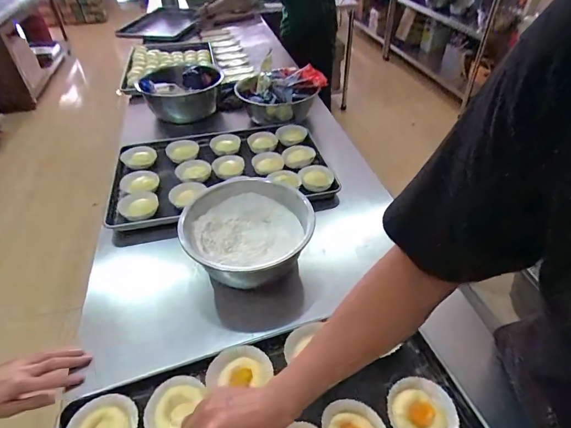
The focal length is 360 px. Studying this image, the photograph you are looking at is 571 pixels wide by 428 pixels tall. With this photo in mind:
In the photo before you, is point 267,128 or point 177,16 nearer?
point 267,128

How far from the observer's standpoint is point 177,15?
2428mm

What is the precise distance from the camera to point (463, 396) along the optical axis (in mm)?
587

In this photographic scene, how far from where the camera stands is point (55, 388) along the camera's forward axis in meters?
0.62

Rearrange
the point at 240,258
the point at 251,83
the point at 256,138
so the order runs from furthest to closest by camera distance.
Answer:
the point at 251,83 → the point at 256,138 → the point at 240,258

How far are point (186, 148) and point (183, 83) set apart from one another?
422 mm

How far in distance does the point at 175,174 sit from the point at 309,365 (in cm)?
73.5

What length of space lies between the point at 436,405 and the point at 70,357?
61.4 centimetres

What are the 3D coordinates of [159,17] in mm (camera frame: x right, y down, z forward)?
(-795, -1237, 2276)

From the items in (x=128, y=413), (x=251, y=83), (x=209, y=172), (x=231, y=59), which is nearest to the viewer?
(x=128, y=413)

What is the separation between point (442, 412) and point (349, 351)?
216 millimetres

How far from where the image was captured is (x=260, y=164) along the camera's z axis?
1.05m

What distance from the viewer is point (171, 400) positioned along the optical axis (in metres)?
0.57

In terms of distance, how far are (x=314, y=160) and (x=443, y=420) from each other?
723 millimetres

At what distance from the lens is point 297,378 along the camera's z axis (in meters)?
0.45

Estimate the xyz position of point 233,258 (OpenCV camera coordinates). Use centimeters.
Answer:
(-10.9, 9.4, 75.9)

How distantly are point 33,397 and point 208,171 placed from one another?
653mm

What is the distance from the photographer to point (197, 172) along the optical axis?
3.420ft

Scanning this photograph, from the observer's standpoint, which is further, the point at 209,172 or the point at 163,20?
the point at 163,20

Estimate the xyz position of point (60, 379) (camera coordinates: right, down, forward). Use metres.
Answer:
(-0.385, 0.283, 0.619)

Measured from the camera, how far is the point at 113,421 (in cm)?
54.4

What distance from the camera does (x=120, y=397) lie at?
566 mm

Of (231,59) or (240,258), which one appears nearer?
(240,258)
